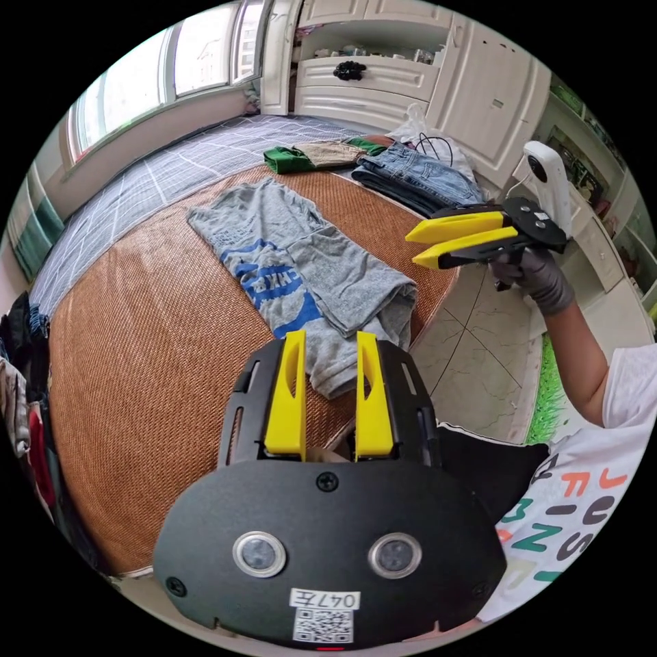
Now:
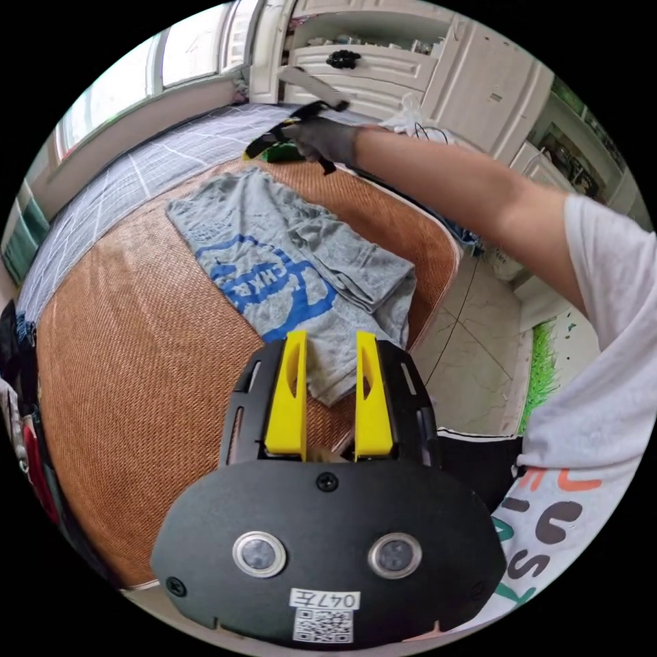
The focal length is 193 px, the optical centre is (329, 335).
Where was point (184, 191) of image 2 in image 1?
[199, 200]
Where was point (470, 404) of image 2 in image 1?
[478, 412]
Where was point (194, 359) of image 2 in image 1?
[204, 352]
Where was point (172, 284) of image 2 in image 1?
[187, 285]
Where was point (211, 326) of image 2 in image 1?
[222, 323]
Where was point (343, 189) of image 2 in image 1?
[349, 199]
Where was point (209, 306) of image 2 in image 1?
[220, 306]
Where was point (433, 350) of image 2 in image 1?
[440, 358]
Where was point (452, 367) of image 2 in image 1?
[460, 375]
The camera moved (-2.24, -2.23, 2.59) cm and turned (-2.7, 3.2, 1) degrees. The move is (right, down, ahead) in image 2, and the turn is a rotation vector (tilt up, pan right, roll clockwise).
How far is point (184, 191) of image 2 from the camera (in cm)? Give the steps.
In image 1: (199, 200)
Lens distortion: too large to triangulate
Estimated depth ≈ 51.7 cm
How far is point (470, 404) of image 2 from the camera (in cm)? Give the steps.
In image 1: (478, 412)
Lens distortion: too large to triangulate
Estimated depth ≈ 134.1 cm
